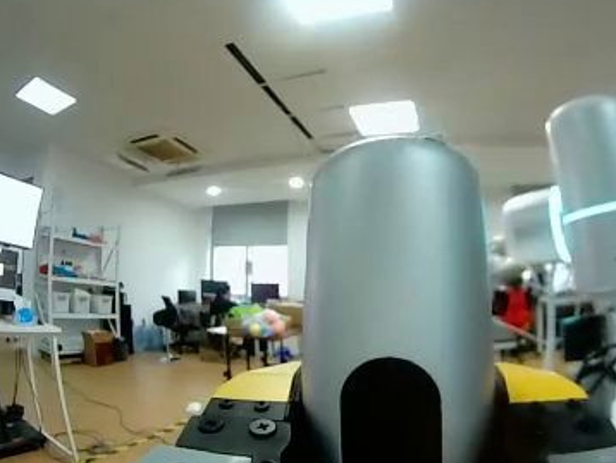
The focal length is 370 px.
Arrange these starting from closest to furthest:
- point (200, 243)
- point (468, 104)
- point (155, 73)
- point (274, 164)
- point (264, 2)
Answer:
point (264, 2), point (155, 73), point (468, 104), point (274, 164), point (200, 243)

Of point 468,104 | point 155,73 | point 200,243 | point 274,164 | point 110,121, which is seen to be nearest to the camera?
point 155,73

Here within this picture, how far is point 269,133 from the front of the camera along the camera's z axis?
379.3 cm

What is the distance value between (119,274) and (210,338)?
65.02 inches

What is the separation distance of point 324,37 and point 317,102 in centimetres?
92.1

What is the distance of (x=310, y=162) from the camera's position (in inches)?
172.43

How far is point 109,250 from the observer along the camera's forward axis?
468.3 centimetres

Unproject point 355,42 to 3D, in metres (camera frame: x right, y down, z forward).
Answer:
(0.269, -1.308, 2.278)

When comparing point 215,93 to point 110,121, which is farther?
point 110,121

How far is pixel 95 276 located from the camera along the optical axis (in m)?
4.430

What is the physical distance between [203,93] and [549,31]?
2.803m

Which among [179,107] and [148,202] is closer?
[179,107]

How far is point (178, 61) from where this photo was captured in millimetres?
2483

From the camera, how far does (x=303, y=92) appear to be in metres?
2.981

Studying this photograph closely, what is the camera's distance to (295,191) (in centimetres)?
543.7

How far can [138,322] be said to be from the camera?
196.51 inches

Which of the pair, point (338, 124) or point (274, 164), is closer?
point (338, 124)

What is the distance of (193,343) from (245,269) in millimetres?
1457

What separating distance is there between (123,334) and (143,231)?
5.177ft

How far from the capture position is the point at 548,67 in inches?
86.34

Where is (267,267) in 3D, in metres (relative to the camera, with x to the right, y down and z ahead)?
(-0.642, 0.559, 5.667)

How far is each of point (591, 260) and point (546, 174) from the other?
17.059 ft

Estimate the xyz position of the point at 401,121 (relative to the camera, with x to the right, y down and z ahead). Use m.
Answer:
(0.897, -1.091, 3.398)
